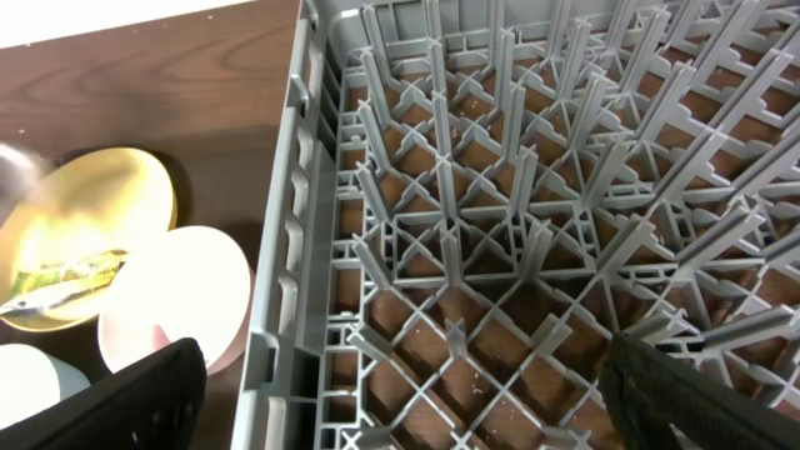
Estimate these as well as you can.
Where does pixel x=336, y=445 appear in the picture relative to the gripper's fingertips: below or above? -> below
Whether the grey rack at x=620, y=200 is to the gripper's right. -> yes
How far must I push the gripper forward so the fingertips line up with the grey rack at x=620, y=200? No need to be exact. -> 9 inches
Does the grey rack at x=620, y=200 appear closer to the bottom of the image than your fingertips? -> no
